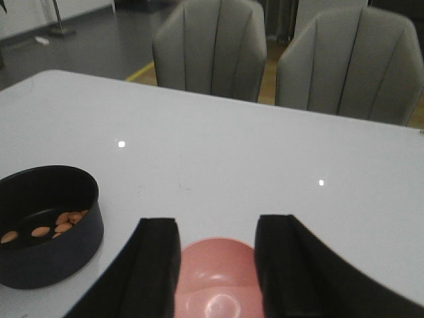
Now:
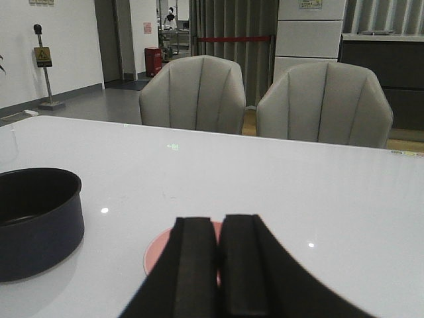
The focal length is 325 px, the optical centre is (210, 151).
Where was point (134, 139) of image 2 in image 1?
[148, 106]
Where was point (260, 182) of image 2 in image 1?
[277, 170]
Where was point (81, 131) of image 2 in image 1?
[95, 93]
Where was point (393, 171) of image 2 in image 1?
[417, 159]
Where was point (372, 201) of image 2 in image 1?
[391, 199]
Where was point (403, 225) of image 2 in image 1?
[420, 232]
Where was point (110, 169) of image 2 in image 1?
[126, 148]
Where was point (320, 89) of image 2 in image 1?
[350, 41]
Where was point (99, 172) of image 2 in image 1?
[115, 151]
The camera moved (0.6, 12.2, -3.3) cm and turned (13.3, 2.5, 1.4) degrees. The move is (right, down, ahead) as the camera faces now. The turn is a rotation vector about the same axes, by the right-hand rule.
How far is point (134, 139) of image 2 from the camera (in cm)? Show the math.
In image 1: (148, 106)
Lens distortion: small
Without the rotation = (148, 106) rotated by (-13.3, -2.5, -1.4) degrees = (133, 183)
Shift in y = 183 − 139 = 44 px
Pixels from centre = 183 − 151 = 32 px
Depth = (focal length × move down − pixels from centre × move ahead) ÷ shift = (325 × 12.2 − 32 × (-3.3)) ÷ 44 = (3965 − (-105.6)) ÷ 44 = 4070.6 ÷ 44 = 92.5 cm
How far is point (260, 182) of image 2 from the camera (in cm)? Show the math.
In image 1: (277, 170)
Lens distortion: small
Without the rotation = (277, 170) rotated by (-13.3, -2.5, -1.4) degrees = (266, 246)
Shift in y = 246 − 182 = 64 px
Pixels from centre = 246 − 151 = 95 px
Depth = (focal length × move down − pixels from centre × move ahead) ÷ shift = (325 × 12.2 − 95 × (-3.3)) ÷ 64 = (3965 − (-313.5)) ÷ 64 = 4278.5 ÷ 64 = 66.9 cm
